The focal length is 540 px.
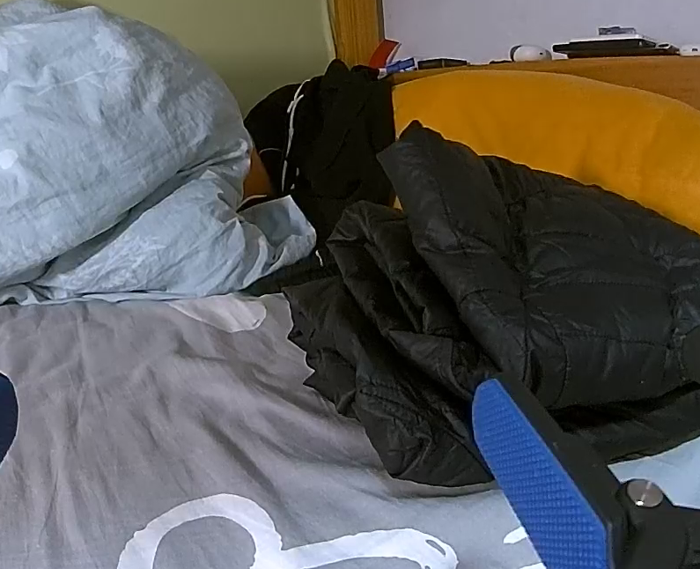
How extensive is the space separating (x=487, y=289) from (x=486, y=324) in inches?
0.74

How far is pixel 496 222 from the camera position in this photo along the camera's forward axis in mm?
276

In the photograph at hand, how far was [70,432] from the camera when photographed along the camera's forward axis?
299 millimetres

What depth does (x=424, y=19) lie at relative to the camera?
1000 millimetres

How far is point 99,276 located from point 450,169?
38.6cm

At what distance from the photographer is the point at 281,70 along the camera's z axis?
1.041 m

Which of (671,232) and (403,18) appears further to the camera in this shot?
(403,18)

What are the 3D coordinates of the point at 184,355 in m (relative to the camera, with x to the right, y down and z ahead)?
(-0.128, 0.058, 0.410)

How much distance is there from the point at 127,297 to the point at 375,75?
2.115 feet

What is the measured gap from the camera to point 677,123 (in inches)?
18.08

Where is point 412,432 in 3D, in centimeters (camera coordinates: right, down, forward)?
(2.8, 6.3, 22.4)

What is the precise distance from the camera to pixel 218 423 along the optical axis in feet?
1.060

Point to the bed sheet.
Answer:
(84, 403)

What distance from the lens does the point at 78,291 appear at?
510mm

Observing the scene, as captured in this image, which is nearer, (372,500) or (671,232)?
(372,500)

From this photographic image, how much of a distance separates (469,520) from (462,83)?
0.597m

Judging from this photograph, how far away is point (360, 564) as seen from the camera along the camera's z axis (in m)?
0.210

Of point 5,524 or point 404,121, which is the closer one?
point 5,524
